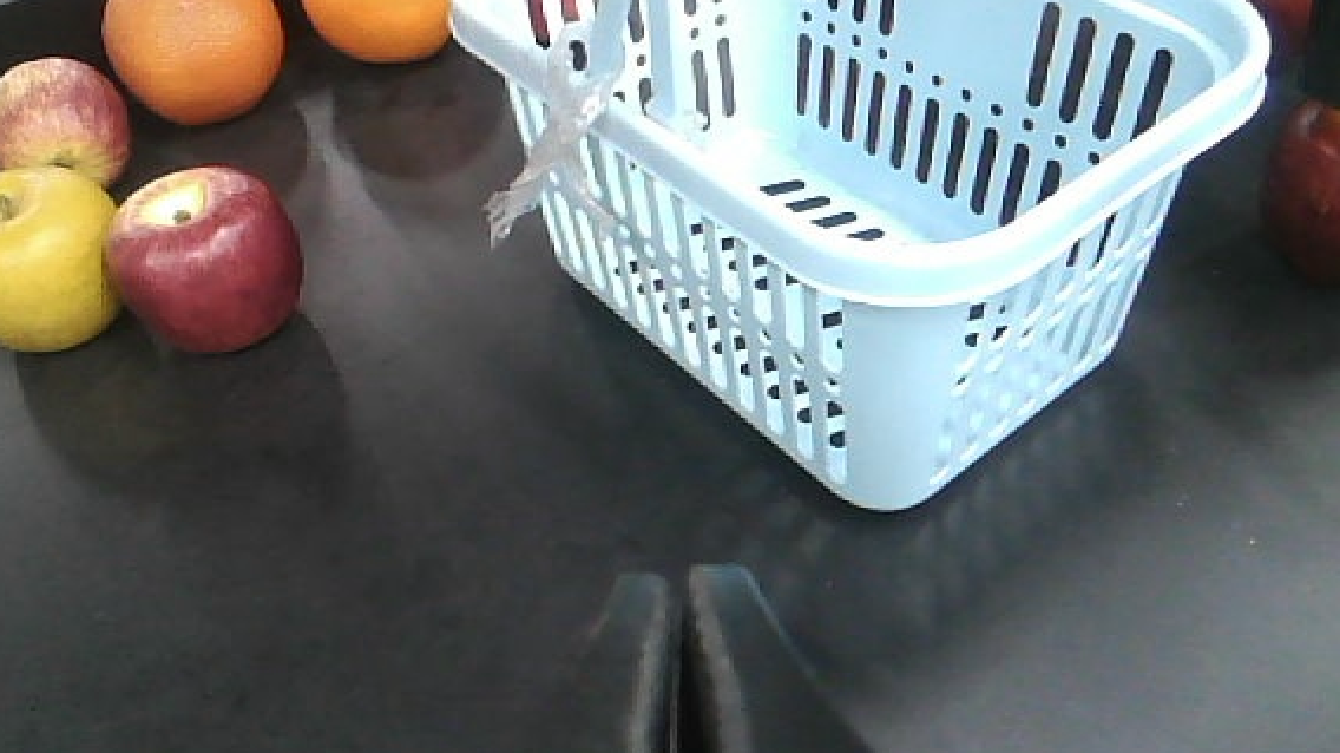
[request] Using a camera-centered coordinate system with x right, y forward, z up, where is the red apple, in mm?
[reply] (-201, 498, 50)
